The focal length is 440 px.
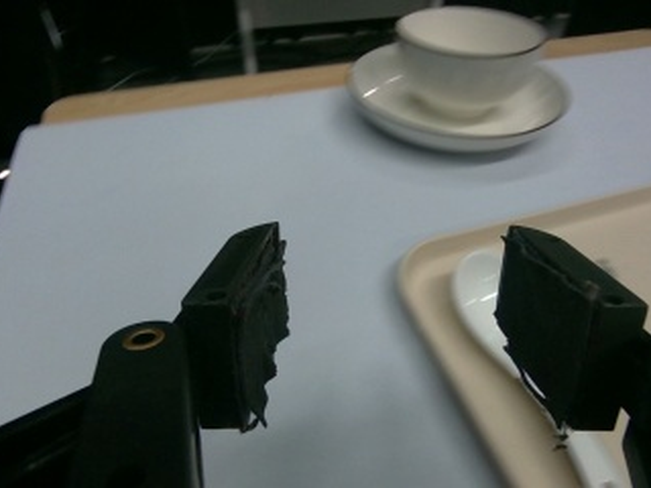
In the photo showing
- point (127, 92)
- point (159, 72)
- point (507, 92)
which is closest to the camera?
point (507, 92)

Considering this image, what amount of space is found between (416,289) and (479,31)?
0.265 m

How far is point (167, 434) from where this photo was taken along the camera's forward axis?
0.052 m

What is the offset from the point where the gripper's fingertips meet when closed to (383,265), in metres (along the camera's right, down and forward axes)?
(0.018, 0.005, 0.145)

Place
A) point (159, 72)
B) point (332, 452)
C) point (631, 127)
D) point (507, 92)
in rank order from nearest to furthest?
point (332, 452) < point (507, 92) < point (631, 127) < point (159, 72)

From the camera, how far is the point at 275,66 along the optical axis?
192.1 cm

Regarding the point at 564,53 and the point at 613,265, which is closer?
the point at 613,265

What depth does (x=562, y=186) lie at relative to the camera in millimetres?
311

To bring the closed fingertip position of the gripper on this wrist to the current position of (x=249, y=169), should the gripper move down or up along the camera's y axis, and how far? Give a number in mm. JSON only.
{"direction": "up", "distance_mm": 62}

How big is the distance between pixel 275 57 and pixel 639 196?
193.3 centimetres

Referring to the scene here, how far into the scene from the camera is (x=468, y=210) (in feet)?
0.963

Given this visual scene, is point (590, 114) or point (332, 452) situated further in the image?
point (590, 114)

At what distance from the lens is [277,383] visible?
0.206 metres

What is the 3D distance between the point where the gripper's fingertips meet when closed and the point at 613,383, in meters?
0.055

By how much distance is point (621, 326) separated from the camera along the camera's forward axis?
0.223 feet

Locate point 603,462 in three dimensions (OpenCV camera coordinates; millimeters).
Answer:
(110, 87, 167)

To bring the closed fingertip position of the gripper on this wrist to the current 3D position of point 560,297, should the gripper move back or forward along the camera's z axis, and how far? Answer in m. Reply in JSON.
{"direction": "back", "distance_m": 0.036}

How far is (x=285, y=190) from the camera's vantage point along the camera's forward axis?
1.022 ft

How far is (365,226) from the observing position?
28.3 cm

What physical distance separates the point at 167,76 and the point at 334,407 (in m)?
1.778

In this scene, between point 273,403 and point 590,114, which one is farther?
point 590,114

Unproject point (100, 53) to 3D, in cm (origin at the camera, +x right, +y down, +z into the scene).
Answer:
(-95.7, -81.3, 193.7)

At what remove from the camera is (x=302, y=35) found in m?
2.128

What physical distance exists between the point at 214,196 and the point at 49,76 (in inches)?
47.29

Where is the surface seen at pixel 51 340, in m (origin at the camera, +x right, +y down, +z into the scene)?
(-0.135, 0.048, 0.226)

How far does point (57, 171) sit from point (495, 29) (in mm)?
366

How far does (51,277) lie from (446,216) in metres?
0.239
